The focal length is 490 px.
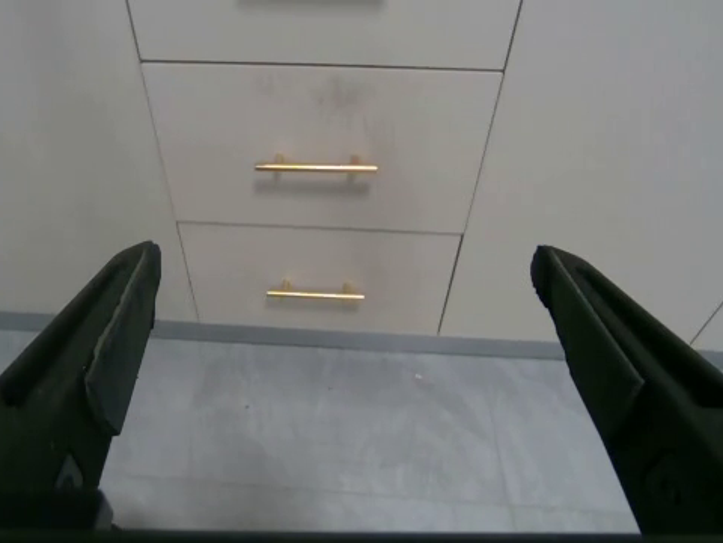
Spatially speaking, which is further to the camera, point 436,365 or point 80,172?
point 436,365

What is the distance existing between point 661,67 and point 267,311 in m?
0.638

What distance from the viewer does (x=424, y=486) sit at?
2.551 feet

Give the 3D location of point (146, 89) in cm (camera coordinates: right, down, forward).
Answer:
(-25.5, -21.5, 56.0)

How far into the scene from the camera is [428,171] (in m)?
0.643

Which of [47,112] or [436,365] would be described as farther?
[436,365]

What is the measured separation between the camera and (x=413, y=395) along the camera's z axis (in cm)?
86.0

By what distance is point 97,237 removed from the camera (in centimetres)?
73.0

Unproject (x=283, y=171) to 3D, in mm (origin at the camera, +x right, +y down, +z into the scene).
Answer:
(-101, -129, 630)

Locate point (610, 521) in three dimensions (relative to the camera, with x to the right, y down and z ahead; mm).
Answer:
(369, 372, 768)

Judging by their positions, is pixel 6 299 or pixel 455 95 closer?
pixel 455 95

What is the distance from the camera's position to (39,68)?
53.9 cm

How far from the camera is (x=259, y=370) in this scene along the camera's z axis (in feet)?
2.773

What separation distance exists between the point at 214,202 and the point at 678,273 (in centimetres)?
69.2

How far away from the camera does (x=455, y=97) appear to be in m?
0.572

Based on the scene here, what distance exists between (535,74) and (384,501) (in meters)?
0.621

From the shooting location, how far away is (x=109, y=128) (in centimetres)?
59.5

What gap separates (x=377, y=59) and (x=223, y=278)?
0.426 m

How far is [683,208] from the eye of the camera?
68.7 centimetres

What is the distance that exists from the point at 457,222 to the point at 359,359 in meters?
0.321

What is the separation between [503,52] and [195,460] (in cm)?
69.5
